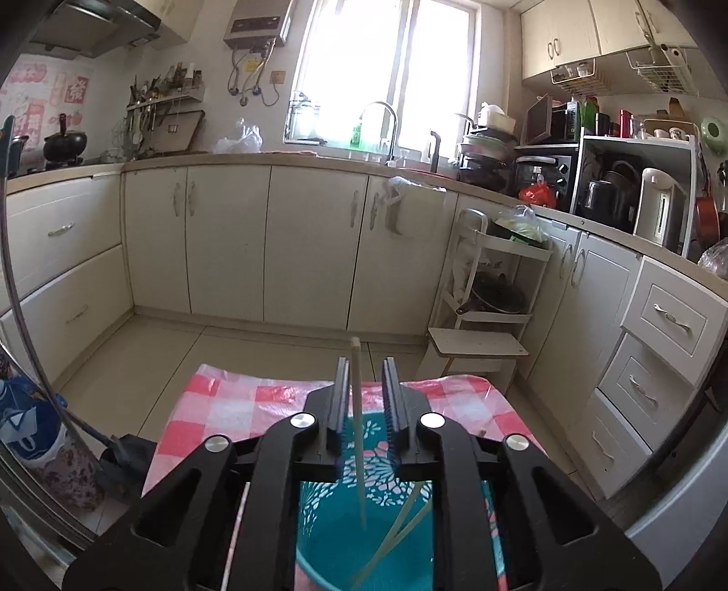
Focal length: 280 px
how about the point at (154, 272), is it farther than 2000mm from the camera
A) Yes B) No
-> B)
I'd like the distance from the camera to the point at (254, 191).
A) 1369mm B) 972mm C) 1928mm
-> B)
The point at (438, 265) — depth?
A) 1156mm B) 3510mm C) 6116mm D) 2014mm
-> A)
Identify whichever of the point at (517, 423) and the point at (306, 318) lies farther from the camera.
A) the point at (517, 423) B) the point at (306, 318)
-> B)
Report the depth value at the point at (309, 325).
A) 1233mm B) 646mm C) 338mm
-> A)
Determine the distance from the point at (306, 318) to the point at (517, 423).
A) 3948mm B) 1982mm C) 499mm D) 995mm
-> D)
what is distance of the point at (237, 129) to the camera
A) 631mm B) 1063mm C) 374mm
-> B)
